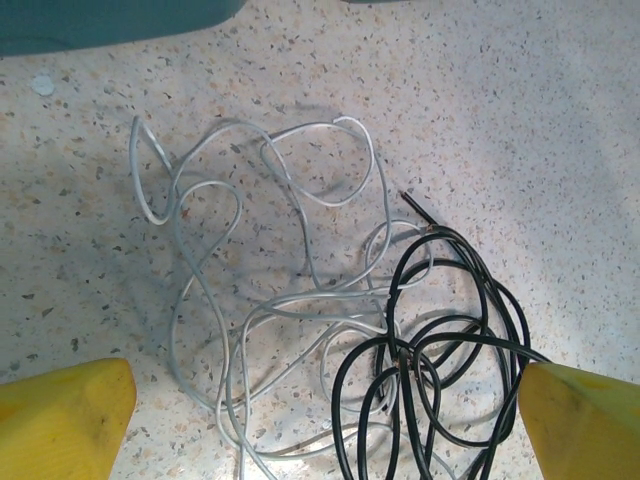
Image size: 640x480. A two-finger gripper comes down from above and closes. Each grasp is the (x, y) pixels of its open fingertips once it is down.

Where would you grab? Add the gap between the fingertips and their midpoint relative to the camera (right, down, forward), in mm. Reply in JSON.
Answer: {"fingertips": [[102, 241], [220, 170]], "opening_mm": 52, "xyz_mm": [-59, -14, 149]}

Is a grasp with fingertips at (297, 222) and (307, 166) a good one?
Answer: Yes

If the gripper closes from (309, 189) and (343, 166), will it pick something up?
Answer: No

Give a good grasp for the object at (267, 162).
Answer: [[252, 187], [362, 141]]

